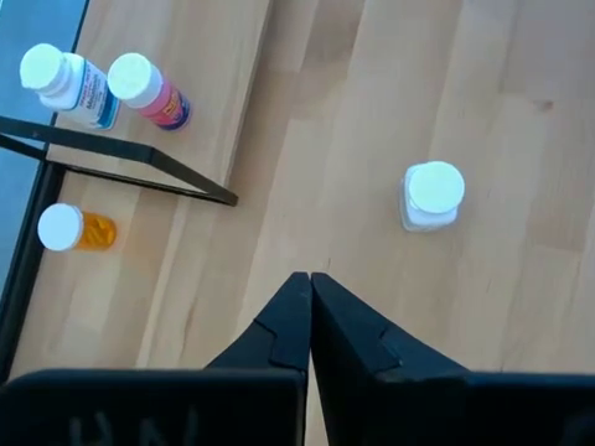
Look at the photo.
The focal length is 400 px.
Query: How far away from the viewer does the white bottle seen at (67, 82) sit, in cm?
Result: 33.2 cm
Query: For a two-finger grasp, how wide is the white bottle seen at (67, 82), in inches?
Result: 2.0 in
